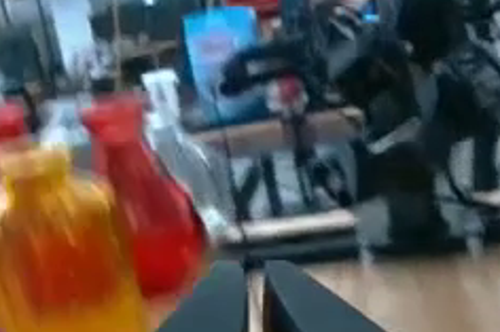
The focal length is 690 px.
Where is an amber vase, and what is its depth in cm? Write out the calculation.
Location: (77, 311)
Endpoints: (22, 286), (129, 259)
Size in the image = sqrt((129 - 22)^2 + (286 - 259)^2) = 110 px
Actual size: about 4.2 cm
Depth = focal length * actual size / size in the image = 690 * 4.2 / 110 = 26.3 cm
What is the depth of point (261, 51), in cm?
186.2
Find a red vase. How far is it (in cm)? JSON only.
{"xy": [166, 233], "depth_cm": 36.4}
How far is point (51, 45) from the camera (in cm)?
500.8
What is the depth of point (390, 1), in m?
0.592
